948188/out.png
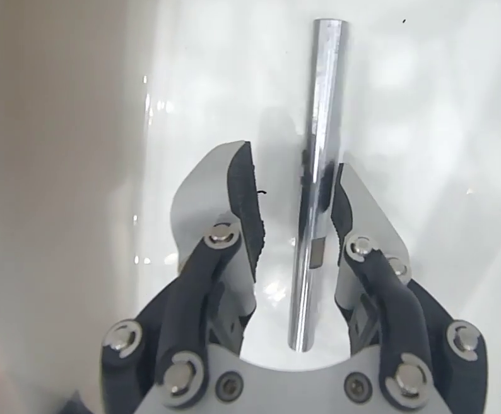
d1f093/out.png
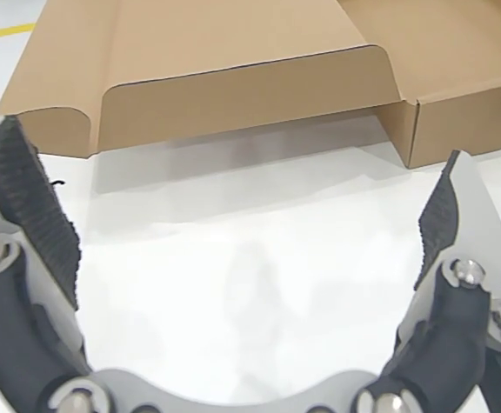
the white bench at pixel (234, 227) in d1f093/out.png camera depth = 0.31 metres
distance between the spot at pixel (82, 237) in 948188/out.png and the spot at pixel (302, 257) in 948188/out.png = 0.10 metres
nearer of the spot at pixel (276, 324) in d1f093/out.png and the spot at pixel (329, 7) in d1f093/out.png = the spot at pixel (276, 324) in d1f093/out.png
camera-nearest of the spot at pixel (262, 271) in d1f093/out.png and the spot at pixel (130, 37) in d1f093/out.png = the spot at pixel (262, 271) in d1f093/out.png
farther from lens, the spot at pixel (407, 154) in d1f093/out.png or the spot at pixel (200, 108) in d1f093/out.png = the spot at pixel (407, 154) in d1f093/out.png
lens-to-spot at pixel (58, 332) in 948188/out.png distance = 0.15 metres
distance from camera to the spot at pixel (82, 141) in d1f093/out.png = 0.25 metres
